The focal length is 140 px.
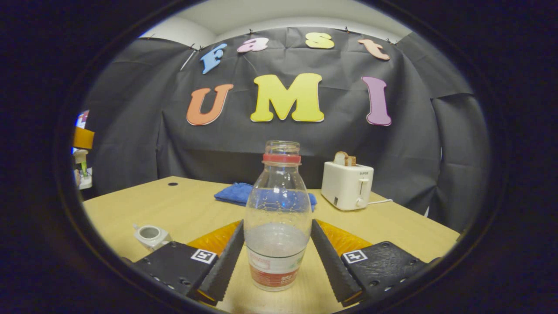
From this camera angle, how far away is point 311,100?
1.977 ft

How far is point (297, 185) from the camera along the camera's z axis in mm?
116

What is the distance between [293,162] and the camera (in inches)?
4.62

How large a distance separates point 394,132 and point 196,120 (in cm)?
114.5

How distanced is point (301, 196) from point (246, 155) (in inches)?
23.65

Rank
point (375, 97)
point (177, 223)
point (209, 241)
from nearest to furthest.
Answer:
point (209, 241) < point (177, 223) < point (375, 97)

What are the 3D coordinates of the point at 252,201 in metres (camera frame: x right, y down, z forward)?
(-0.024, 0.040, 0.115)

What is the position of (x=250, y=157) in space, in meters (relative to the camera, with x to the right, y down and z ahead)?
(-0.147, -0.014, 0.682)

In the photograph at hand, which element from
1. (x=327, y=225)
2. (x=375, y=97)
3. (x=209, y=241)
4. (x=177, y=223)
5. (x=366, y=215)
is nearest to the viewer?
(x=209, y=241)

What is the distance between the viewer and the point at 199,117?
2.455 feet

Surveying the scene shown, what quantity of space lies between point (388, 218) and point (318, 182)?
1.305 feet

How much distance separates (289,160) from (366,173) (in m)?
0.386

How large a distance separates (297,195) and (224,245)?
82mm

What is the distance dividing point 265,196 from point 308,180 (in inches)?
22.97

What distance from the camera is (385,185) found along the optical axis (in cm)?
55.9

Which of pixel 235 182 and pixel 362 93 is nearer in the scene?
pixel 362 93

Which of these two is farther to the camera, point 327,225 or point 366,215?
point 366,215

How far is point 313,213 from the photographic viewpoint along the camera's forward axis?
0.416 m

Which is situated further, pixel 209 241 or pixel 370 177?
pixel 370 177

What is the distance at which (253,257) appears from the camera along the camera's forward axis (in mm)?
103

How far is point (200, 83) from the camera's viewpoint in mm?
762

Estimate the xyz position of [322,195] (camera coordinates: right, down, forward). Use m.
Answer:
(0.188, 0.175, 0.580)

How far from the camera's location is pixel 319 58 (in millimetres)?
584
